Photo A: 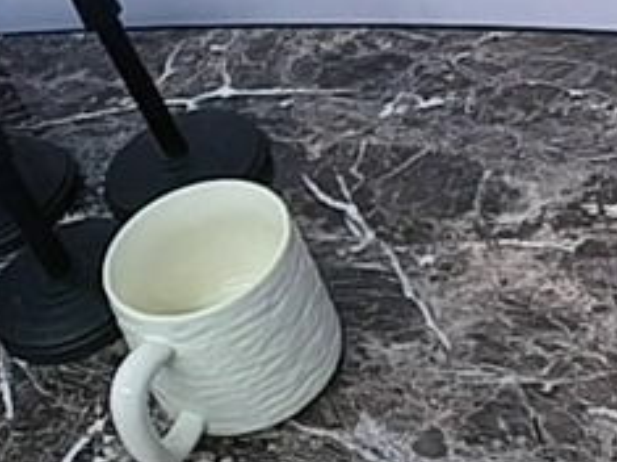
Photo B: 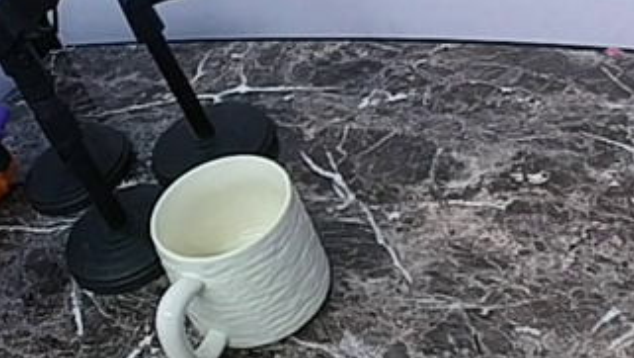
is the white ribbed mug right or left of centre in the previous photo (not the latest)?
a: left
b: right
a: left
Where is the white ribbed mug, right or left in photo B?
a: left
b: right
a: left
